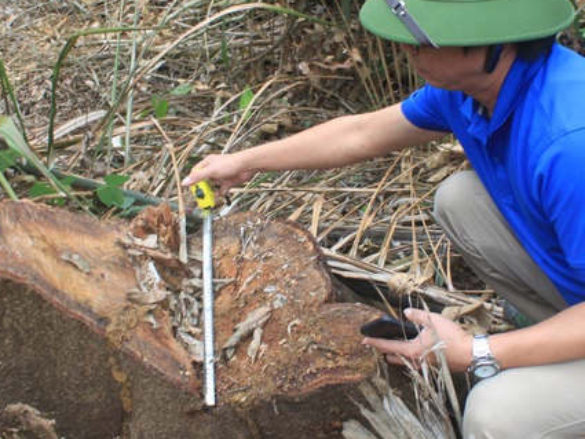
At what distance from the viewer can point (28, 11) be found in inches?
190

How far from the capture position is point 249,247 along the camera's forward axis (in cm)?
220

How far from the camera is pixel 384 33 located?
5.17 ft

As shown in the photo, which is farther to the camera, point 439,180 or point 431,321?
point 439,180

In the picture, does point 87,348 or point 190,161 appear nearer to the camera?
point 87,348

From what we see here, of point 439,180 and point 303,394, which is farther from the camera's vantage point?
point 439,180

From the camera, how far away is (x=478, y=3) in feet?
4.96

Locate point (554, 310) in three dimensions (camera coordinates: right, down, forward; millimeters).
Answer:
(783, 271, 2196)

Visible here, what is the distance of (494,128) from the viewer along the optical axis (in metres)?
1.68

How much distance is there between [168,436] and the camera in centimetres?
193

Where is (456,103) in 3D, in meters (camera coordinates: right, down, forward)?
(0.44, -0.31, 1.95)

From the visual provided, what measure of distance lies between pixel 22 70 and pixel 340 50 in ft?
6.09

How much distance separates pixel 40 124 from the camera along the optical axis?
3821mm

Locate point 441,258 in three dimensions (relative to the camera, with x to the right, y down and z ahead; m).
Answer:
(0.55, 0.14, 2.70)

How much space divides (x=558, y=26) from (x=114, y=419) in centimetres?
148

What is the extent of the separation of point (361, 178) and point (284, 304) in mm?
1317

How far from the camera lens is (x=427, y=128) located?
215cm

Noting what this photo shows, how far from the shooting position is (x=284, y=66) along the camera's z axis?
3710 millimetres

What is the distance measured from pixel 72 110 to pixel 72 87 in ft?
0.61

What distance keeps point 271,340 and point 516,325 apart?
90cm

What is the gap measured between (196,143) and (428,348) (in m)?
1.84

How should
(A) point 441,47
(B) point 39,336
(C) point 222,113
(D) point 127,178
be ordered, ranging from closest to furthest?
(A) point 441,47 → (B) point 39,336 → (D) point 127,178 → (C) point 222,113

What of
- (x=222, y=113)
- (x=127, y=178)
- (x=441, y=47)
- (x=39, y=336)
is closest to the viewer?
(x=441, y=47)
